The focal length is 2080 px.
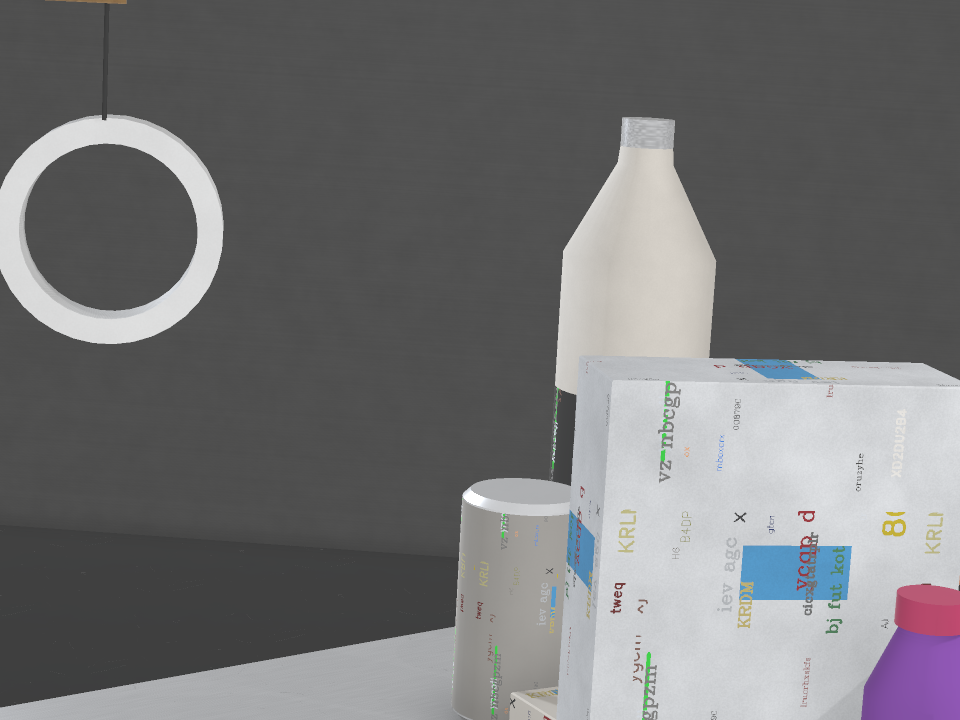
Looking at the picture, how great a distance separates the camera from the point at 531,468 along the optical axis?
4118mm

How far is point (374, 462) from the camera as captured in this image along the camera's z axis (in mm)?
4139

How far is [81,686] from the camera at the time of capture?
3.281 meters

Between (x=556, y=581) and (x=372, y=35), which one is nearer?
(x=556, y=581)

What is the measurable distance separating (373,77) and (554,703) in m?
3.066

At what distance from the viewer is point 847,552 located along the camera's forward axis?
2.964 ft

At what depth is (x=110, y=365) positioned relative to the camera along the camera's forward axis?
4.146 meters

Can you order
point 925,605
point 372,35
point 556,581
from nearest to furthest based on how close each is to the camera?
1. point 925,605
2. point 556,581
3. point 372,35

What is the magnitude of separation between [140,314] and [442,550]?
10.765 ft

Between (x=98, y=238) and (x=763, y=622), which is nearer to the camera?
(x=763, y=622)

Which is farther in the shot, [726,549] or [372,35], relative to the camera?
[372,35]

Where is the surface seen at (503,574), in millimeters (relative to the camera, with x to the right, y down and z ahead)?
(12, 109, 1059)

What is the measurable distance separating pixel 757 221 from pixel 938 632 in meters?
3.199

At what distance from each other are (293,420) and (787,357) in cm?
98.0

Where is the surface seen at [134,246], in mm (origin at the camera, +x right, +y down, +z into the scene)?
(-681, -224, 4102)

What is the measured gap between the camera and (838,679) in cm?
91.3

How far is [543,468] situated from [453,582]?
1.006ft

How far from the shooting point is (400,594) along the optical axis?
12.734 ft

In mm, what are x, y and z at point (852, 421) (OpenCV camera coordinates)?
(160, 26, 893)

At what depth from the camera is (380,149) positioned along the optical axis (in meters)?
4.035

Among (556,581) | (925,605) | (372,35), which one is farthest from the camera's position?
(372,35)

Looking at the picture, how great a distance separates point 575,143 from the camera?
13.143 ft

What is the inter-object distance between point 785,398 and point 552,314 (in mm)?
3180
